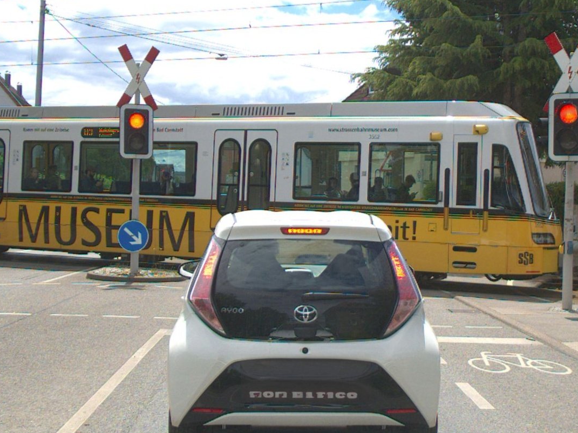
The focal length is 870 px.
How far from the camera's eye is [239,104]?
1950 centimetres

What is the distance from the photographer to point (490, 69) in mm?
27962

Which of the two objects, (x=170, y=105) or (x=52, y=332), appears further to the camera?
(x=170, y=105)

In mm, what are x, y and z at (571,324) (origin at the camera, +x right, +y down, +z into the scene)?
(3775, 1383, 11592)

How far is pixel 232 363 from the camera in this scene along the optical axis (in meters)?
4.89

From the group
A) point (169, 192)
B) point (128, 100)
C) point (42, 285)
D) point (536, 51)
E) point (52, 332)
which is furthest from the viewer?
point (536, 51)

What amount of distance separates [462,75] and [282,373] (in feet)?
79.1

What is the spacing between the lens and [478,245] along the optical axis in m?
17.2

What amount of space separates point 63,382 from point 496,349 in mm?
4742

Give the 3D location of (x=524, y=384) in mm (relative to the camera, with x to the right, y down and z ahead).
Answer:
(2079, 1416, 7674)

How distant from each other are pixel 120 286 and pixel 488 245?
23.6 ft

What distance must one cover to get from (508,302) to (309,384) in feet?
34.4

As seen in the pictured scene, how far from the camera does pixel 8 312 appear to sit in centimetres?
1205

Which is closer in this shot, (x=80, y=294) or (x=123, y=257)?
(x=80, y=294)

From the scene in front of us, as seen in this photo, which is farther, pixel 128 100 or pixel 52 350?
pixel 128 100

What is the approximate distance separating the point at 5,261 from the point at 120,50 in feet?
24.8

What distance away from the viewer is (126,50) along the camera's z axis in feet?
56.0

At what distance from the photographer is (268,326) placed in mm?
4960

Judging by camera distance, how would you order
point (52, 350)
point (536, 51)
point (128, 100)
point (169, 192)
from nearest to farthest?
point (52, 350), point (128, 100), point (169, 192), point (536, 51)

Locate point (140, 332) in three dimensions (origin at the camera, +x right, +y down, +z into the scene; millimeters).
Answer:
(-1754, 1306, 10316)

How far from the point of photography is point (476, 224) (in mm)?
17206

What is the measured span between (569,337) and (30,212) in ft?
47.7

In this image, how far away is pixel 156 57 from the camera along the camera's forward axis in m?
17.2
